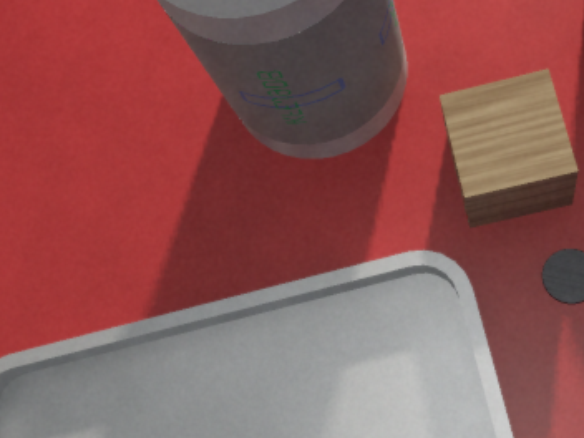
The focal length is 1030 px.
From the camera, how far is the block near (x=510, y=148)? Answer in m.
0.319 m
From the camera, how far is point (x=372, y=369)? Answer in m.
0.341 m
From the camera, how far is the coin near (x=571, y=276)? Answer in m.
0.337 m
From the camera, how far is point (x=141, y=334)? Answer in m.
0.349 m
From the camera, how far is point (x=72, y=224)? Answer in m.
0.382 m
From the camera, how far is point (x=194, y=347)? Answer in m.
0.356 m
